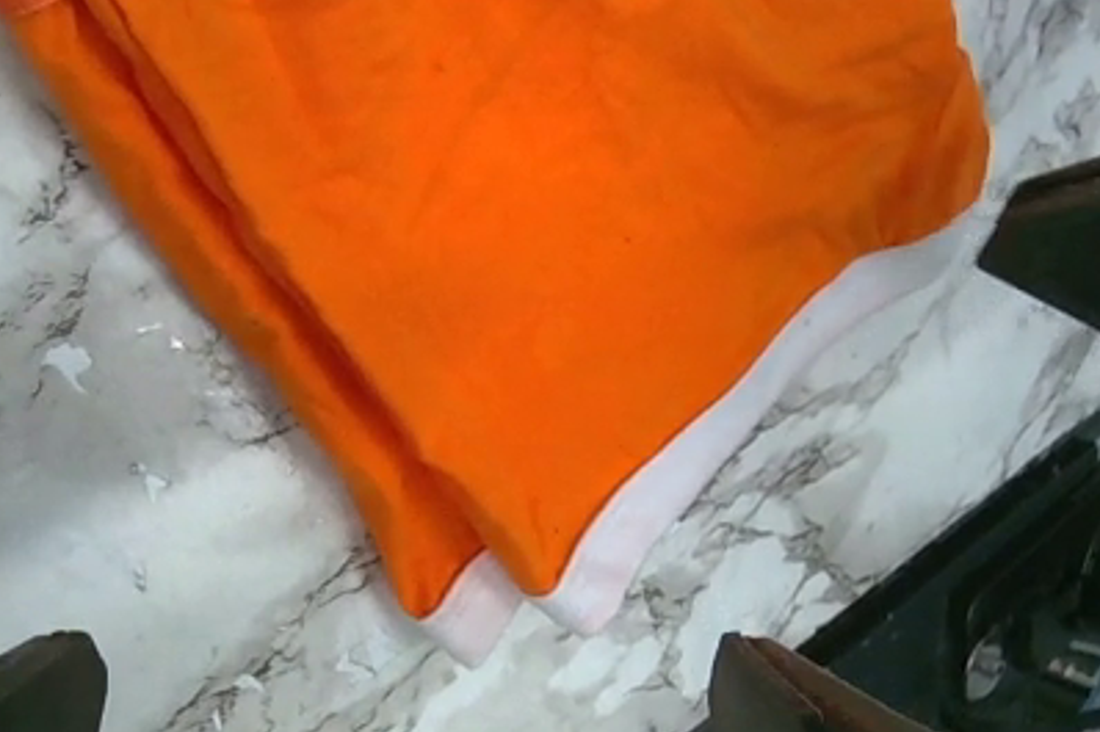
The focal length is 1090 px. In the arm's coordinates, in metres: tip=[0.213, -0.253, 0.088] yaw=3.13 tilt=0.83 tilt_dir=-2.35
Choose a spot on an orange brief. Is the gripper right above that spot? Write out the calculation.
Orange brief: pixel (532, 150)
Spot straight below the gripper: (176, 525)
Gap right in the picture ≈ 0.077 m
Gap up in the picture ≈ 0.068 m
Picture right, in the arm's axes = (cos(yaw), sin(yaw)) = (cos(3.13), sin(3.13)) = (-1.000, 0.012)
Picture up, in the arm's axes = (-sin(yaw), cos(yaw)) = (-0.012, -1.000)
Move = gap right × picture right + gap up × picture up = 0.077 × (-1.000, 0.012) + 0.068 × (-0.012, -1.000) = (-0.078, -0.067) m
Target = tip + move = (0.213, -0.253) + (-0.078, -0.067) = (0.135, -0.320) m
Length of the move = √((-0.078)² + (-0.067)²) = 0.103 m
Lined up (within 0.02 m)? 0.103 ≥ 0.02, so no
